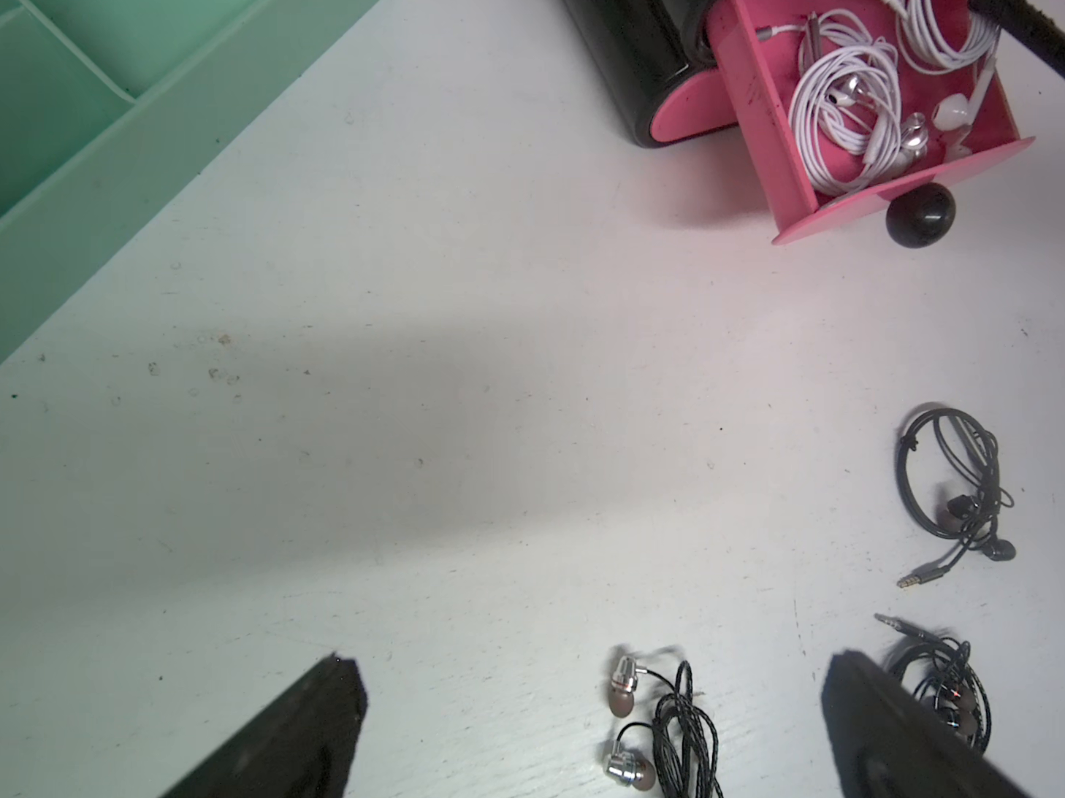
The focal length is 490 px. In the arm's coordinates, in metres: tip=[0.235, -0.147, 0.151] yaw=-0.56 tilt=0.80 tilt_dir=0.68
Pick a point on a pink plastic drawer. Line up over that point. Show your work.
Pink plastic drawer: pixel (753, 63)
Where the gripper would land: (499, 603)
Error right in the picture ≈ 0.088 m
Error up in the picture ≈ 0.214 m
Picture right, in the arm's axes = (cos(yaw), sin(yaw)) = (cos(-0.56), sin(-0.56)) = (0.847, -0.531)
Picture up, in the arm's axes = (-sin(yaw), cos(yaw)) = (0.531, 0.847)
Move = error right × picture right + error up × picture up = 0.088 × (0.847, -0.531) + 0.214 × (0.531, 0.847) = (0.188, 0.135) m
Target = tip + move = (0.235, -0.147) + (0.188, 0.135) = (0.423, -0.012) m
Distance to move = √(0.188² + 0.135²) = 0.231 m
Already lined up (within 0.02 m)? 0.231 ≥ 0.02, so no
